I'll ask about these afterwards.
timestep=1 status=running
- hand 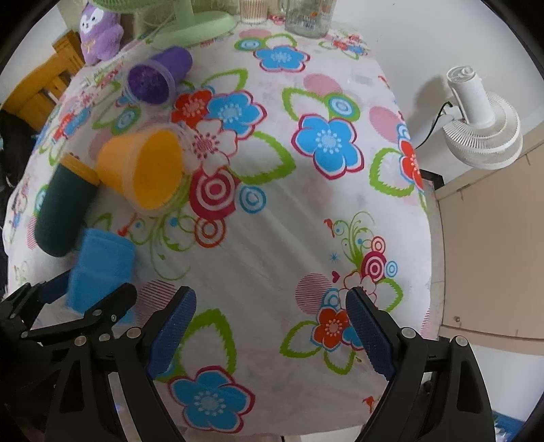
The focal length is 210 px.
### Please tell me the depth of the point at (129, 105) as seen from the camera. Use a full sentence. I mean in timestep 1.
As far as I can tell, the point at (129, 105) is 21 cm from the camera.

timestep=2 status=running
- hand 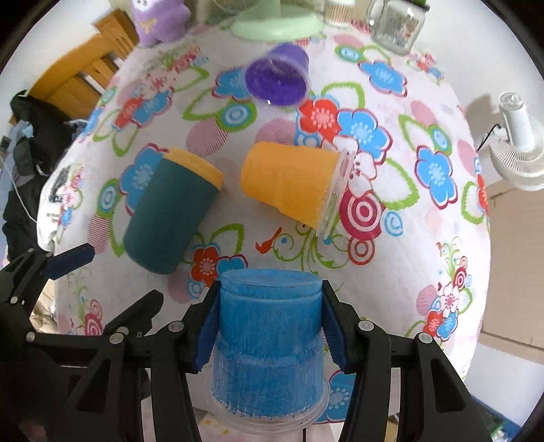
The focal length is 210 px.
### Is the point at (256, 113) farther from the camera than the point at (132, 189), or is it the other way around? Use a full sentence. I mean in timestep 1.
Between the point at (256, 113) and the point at (132, 189), the one lying at greater depth is the point at (256, 113).

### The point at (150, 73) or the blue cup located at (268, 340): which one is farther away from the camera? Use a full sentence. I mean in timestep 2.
Out of the point at (150, 73) and the blue cup located at (268, 340), the one further from the camera is the point at (150, 73).

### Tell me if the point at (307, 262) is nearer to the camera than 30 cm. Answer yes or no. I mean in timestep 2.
yes

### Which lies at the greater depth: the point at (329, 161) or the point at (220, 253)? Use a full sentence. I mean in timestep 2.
Of the pair the point at (329, 161) and the point at (220, 253), the one farther out is the point at (220, 253).

